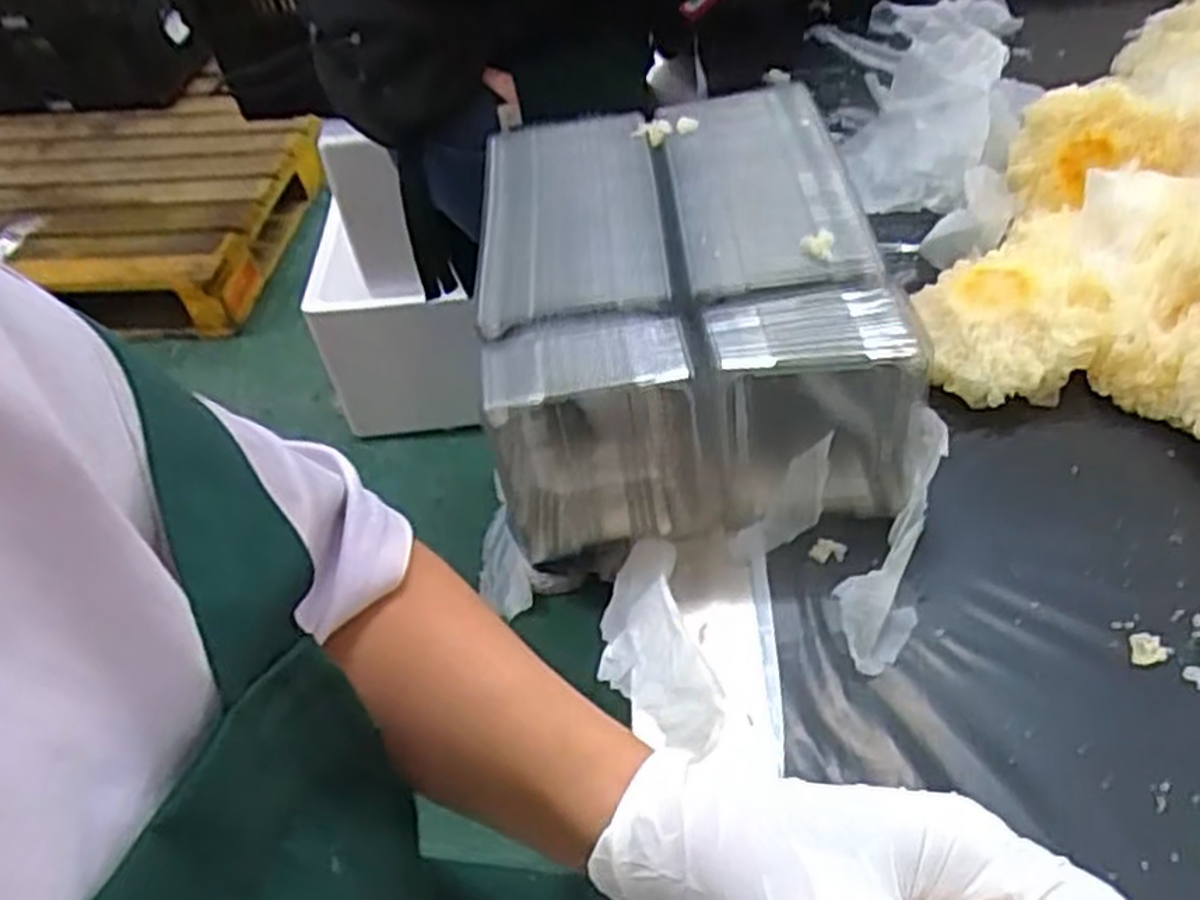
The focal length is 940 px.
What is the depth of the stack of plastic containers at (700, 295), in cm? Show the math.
Endpoints: (700, 102), (700, 535)
True size ≈ 28.9 cm
Size in pixels = 535 − 102 = 433 px
Distance = focal length × true size ÷ size in pixels = 940 × 28.9 ÷ 433 = 62.7 cm
